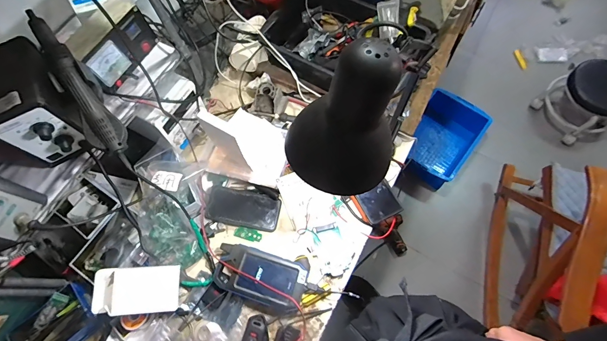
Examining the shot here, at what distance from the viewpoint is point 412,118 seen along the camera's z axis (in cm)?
73.8

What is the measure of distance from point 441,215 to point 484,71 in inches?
37.20

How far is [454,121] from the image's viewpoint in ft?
5.12

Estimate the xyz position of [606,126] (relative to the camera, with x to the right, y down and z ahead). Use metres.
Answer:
(1.455, -0.209, 1.466)

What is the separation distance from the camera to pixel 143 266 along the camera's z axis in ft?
2.04

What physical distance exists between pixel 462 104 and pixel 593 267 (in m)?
0.86

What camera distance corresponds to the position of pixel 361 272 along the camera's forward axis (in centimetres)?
129.4

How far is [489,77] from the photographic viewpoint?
1.78m

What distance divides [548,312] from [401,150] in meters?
0.72

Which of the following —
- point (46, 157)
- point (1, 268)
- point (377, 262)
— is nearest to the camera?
point (1, 268)

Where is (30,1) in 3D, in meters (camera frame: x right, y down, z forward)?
(-0.527, -0.328, 0.591)

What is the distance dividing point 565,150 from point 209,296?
175.9 cm

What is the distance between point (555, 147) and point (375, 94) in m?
1.69

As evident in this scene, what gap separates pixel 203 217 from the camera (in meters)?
0.67

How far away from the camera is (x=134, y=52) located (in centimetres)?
60.8

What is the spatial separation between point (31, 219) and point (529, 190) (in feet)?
5.27

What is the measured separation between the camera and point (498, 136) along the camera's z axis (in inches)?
59.69

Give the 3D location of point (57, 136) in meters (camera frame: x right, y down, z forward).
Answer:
(-0.397, -0.056, 0.494)

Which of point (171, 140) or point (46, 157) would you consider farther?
point (171, 140)

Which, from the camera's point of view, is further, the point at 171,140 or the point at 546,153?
the point at 546,153

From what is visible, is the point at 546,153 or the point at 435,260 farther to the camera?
the point at 546,153

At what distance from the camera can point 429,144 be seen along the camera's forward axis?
1.52m

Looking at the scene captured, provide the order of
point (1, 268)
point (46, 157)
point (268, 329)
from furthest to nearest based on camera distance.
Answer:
1. point (268, 329)
2. point (46, 157)
3. point (1, 268)
